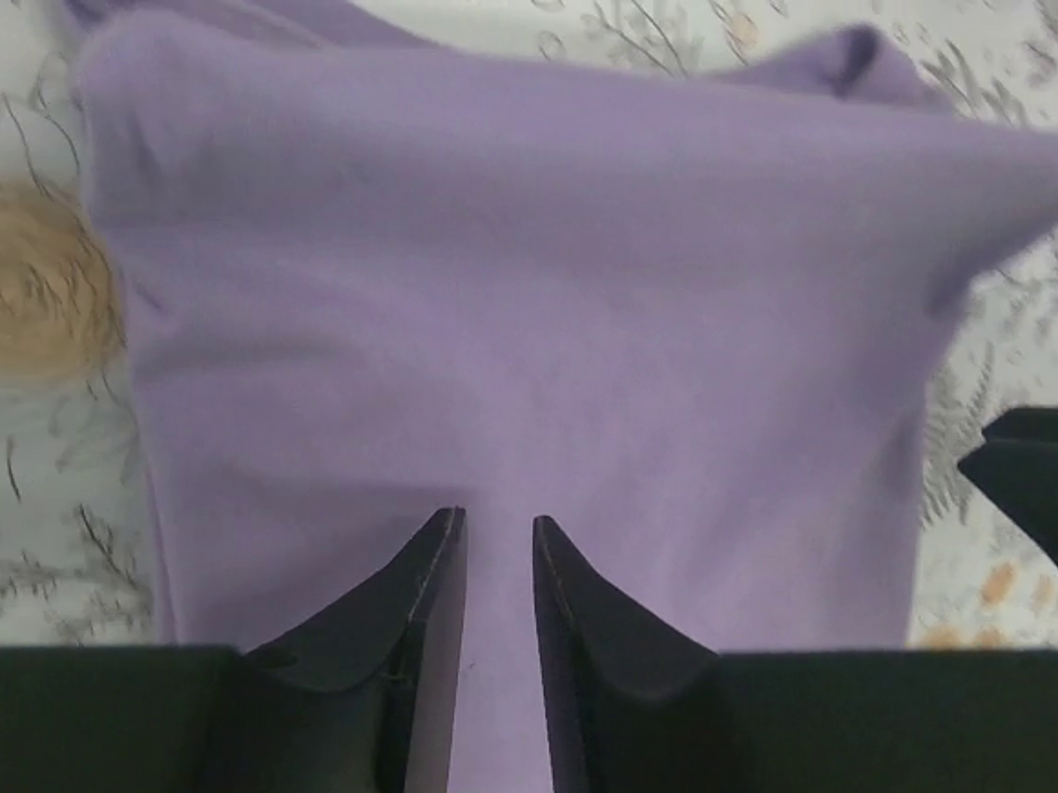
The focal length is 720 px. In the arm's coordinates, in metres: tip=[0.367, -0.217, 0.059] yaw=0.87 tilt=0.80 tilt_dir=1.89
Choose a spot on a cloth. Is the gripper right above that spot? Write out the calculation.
Cloth: at (657, 323)
Where the gripper would land: (453, 504)
Gap right in the image: about 0.057 m
Gap up in the image: about 0.041 m
Image right, in the arm's axes = (cos(yaw), sin(yaw)) = (cos(0.87), sin(0.87)) = (0.645, 0.764)
Image up, in the arm's axes = (-sin(yaw), cos(yaw)) = (-0.764, 0.645)
Move = gap right * image right + gap up * image up = 0.057 * (0.645, 0.764) + 0.041 * (-0.764, 0.645) = (0.005, 0.070) m
Target = tip + move = (0.367, -0.217) + (0.005, 0.070) = (0.372, -0.147) m
Distance to move = sqrt(0.005^2 + 0.070^2) = 0.070 m
Lined up (within 0.02 m)? 0.070 >= 0.02, so no
